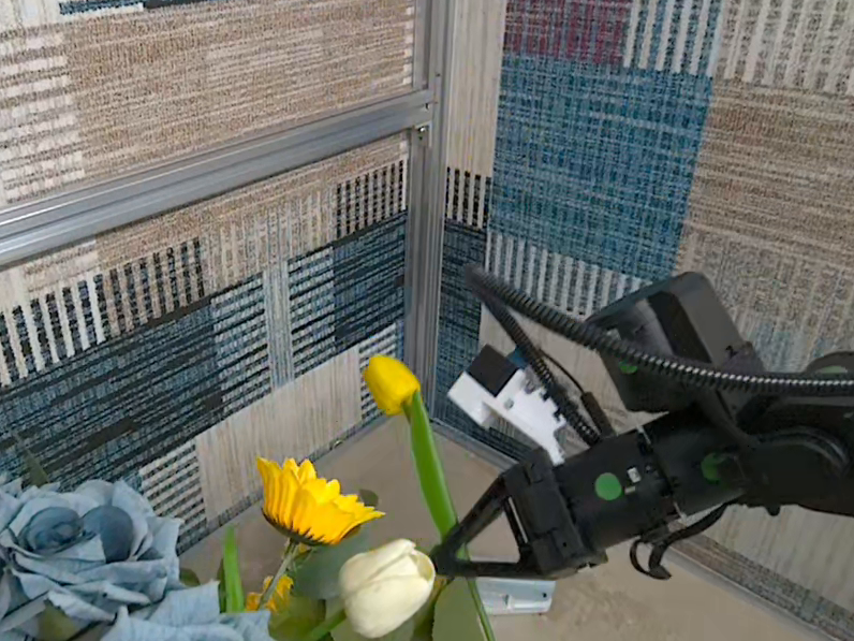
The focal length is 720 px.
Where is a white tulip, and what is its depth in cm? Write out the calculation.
Pixel: (385, 585)
Edges: (342, 609), (434, 572)
Size in pixels = √((434 - 342)² + (609 - 572)²) = 99 px
Real size ≈ 4.4 cm
Distance from the camera = focal length · real size / size in pixels = 720 · 4.4 / 99 = 32.0 cm
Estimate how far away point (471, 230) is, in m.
0.875
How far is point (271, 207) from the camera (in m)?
0.743
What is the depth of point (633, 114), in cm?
67.6
